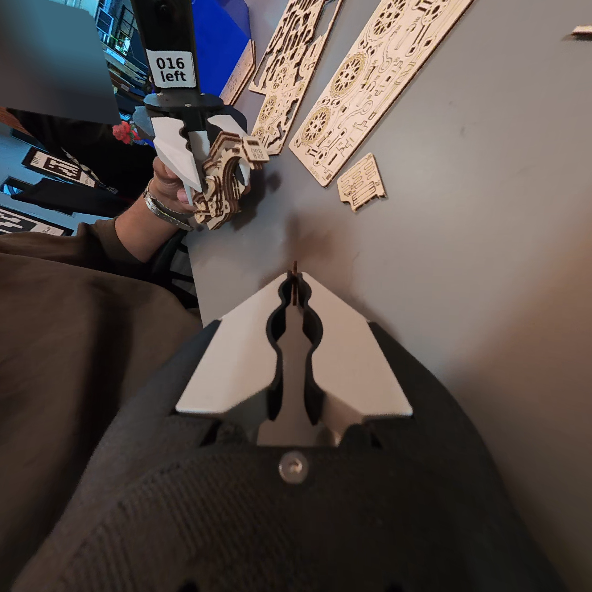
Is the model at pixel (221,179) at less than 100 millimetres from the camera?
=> No
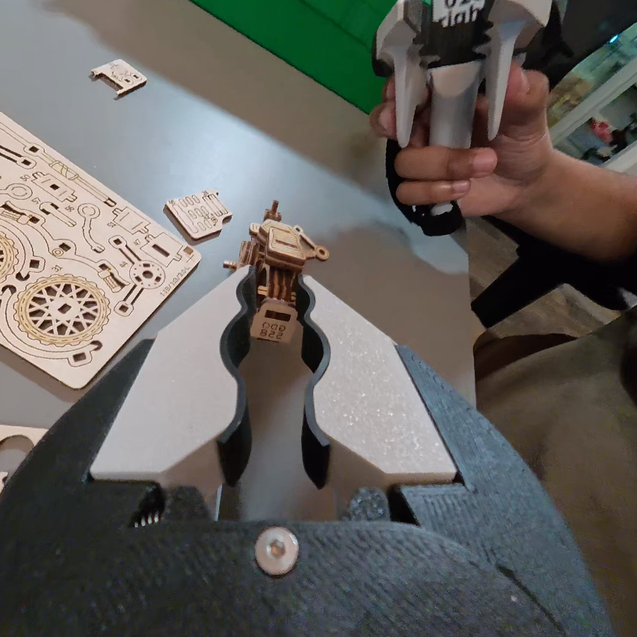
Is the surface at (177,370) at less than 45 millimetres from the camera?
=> No
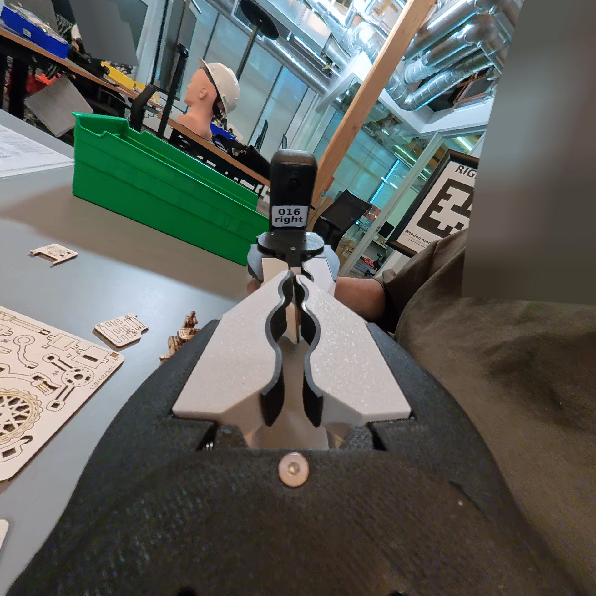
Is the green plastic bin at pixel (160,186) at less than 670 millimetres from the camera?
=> Yes
